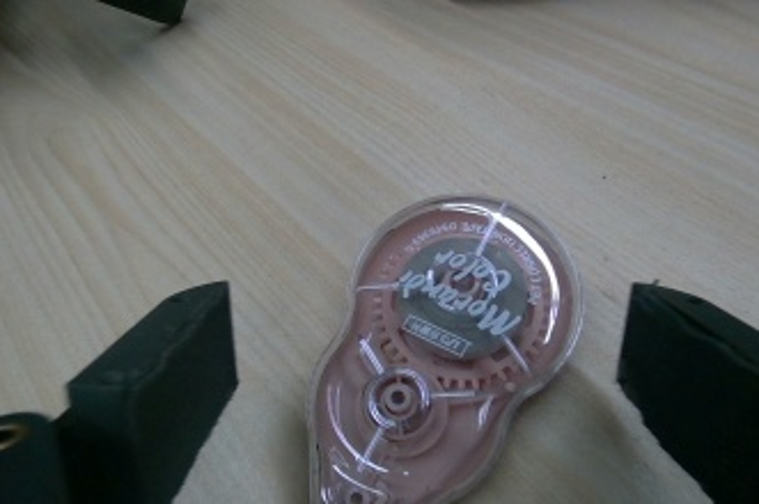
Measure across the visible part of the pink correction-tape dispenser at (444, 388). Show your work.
Real size ~ 4.1 cm
Edges: (333, 344), (512, 416)
Size in the image = sqrt((512 - 333)**2 + (416 - 344)**2) = 193 px
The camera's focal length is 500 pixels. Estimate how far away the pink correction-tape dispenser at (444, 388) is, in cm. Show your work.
Distance = focal length * real size / size in the image = 500 * 4.1 / 193 = 10.6 cm
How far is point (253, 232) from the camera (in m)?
0.143
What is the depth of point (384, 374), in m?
0.105
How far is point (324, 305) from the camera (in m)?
0.128
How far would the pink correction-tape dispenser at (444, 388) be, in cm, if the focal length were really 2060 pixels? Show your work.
Distance = focal length * real size / size in the image = 2060 * 4.1 / 193 = 43.8 cm
